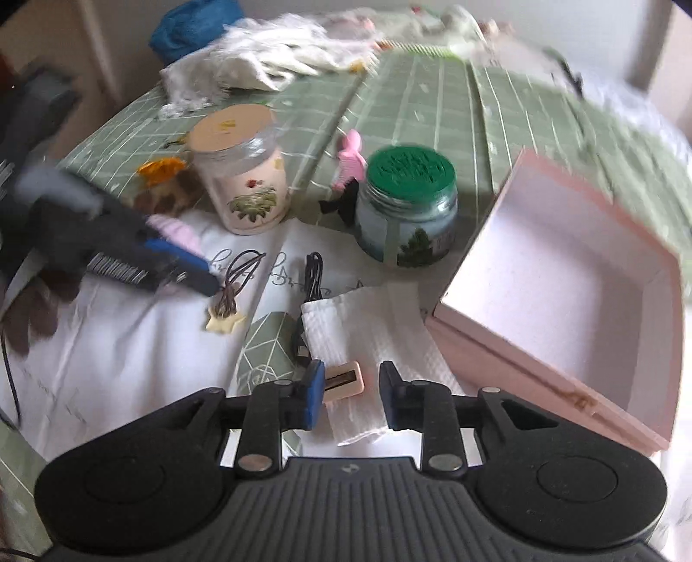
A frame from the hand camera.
From the camera, how far is the white cloth at x=372, y=333? I need it in centimetres. A rough figure will do.
Answer: 21 centimetres
Between the spot at pixel x=358, y=419 and the spot at pixel x=254, y=329, what's closest to the camera?
Answer: the spot at pixel x=358, y=419
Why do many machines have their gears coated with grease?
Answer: Grease reduces friction and wear between the gear teeth as they turn.
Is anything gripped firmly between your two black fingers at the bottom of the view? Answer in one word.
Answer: No
For this image, determine the depth of the spot at x=350, y=160. I need it in centimetres. A rough figure will do.
Answer: 32 centimetres
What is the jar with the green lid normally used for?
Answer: Storing things inside it
how far away is the pink box at x=562, y=276 from the camera in this shot
I need it in centimetres. A rough figure will do.
Answer: 25 centimetres
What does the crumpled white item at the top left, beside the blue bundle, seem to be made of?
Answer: Soft fabric
